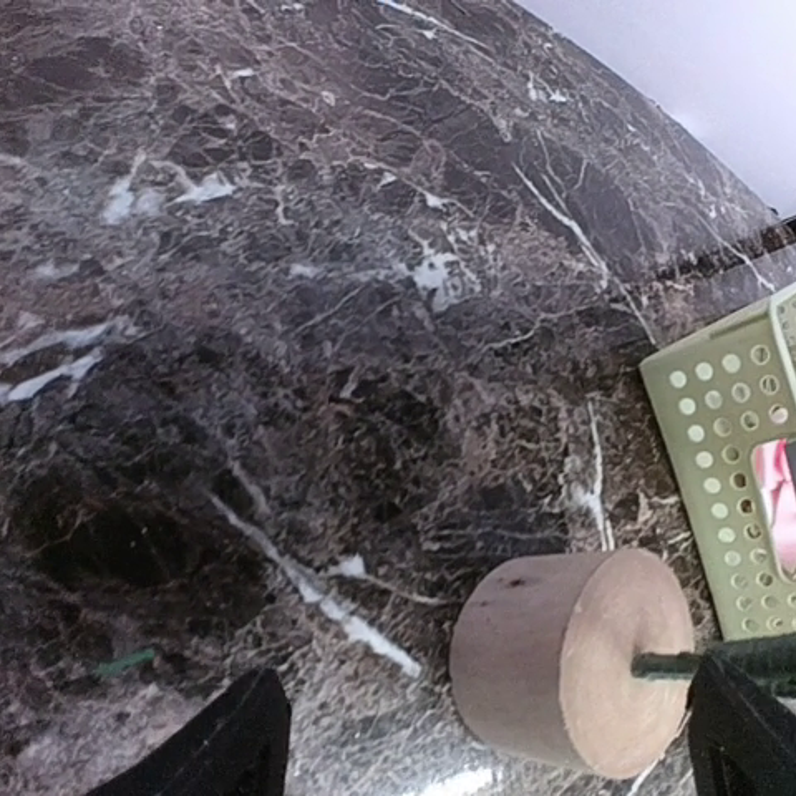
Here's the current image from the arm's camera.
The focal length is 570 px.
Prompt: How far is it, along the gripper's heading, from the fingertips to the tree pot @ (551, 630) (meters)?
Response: Approximately 0.049 meters.

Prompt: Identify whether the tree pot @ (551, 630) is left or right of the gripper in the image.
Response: Right.

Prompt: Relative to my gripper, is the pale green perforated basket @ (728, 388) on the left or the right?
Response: Right.

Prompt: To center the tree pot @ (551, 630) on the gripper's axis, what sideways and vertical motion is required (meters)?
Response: 0.018 meters right / 0.034 meters down.

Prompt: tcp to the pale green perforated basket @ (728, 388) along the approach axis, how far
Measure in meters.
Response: Approximately 0.179 meters.

